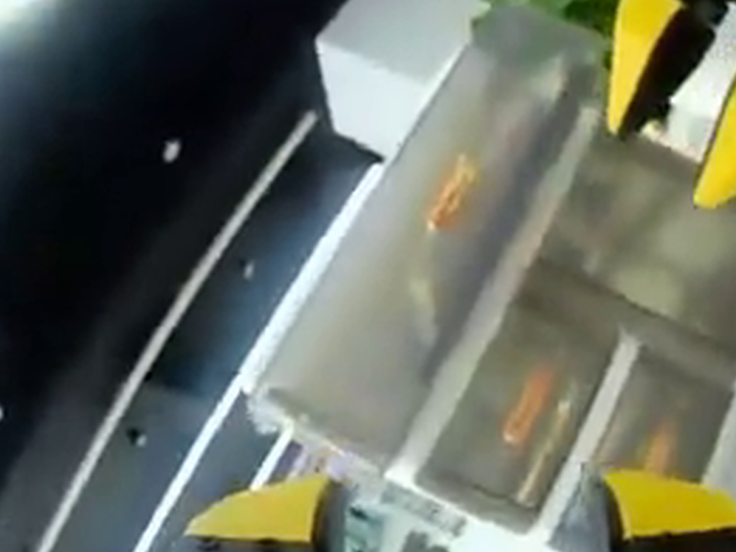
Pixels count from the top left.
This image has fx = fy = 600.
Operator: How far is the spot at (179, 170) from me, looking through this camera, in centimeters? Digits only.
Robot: 312.3
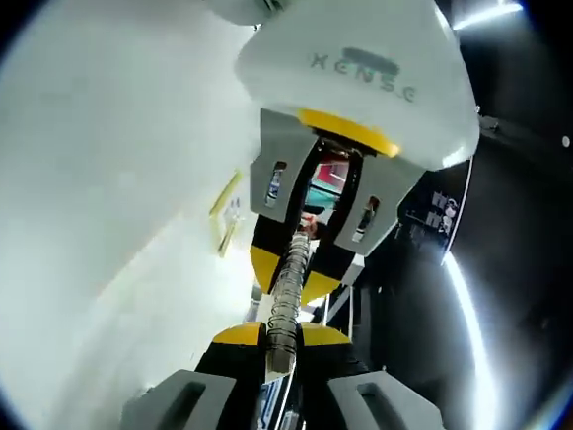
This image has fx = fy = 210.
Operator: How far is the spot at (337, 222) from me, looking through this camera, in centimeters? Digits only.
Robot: 10.8
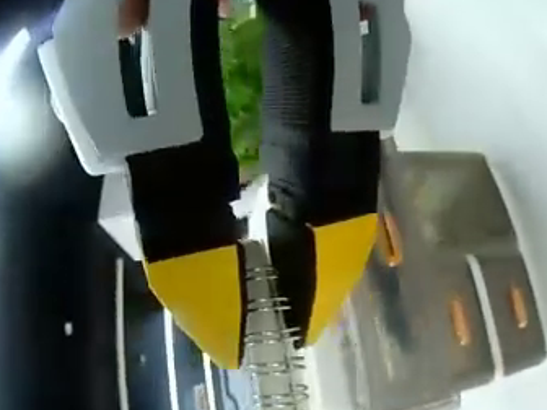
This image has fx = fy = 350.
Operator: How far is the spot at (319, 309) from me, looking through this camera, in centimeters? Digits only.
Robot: 8.9
